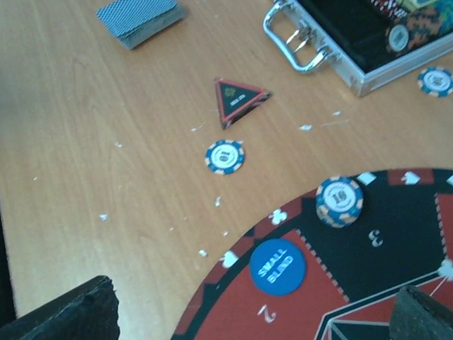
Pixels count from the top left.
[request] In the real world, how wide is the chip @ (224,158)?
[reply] 4.1 cm.
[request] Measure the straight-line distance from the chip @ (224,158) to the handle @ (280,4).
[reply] 20.7 cm.
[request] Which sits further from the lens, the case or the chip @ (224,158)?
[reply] The case.
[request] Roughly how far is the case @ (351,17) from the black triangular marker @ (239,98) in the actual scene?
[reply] 17.9 cm.
